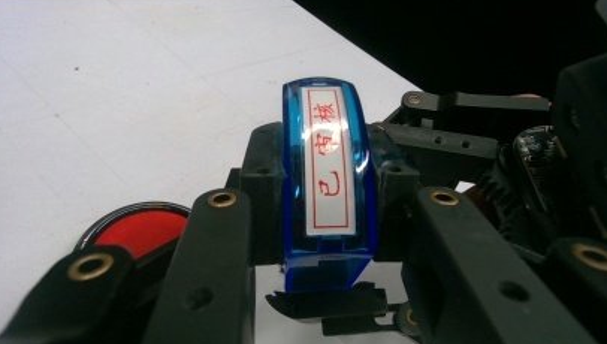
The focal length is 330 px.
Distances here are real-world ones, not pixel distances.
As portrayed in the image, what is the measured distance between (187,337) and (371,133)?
8.0 cm

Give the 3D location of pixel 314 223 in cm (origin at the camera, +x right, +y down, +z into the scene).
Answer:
(0.3, 1.4, 8.7)

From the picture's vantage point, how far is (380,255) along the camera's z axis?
0.090 meters

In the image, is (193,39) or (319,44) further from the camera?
(319,44)

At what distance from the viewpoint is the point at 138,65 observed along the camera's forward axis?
27.0 centimetres

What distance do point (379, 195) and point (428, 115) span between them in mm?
68

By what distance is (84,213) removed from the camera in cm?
17.0

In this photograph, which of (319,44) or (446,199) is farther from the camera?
(319,44)

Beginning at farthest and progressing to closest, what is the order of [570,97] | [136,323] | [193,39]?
1. [193,39]
2. [570,97]
3. [136,323]

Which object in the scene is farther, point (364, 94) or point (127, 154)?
point (364, 94)

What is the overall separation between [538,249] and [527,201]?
0.054ft

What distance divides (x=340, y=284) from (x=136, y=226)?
0.114 metres

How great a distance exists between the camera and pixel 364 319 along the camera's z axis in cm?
11.1

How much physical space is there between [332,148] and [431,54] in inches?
25.33

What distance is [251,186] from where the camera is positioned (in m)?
0.083

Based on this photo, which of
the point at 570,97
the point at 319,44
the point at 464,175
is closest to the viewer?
the point at 570,97

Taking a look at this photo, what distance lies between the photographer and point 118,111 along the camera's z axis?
0.228 m

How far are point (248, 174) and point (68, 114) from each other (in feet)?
0.633

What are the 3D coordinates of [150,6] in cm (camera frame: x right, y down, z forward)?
(-16.4, -17.7, 34.3)

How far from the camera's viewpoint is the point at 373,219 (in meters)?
0.088

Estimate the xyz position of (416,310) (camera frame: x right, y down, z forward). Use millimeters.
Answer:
(27, 33, 77)

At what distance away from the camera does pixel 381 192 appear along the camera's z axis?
86 millimetres

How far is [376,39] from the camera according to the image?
0.691 m
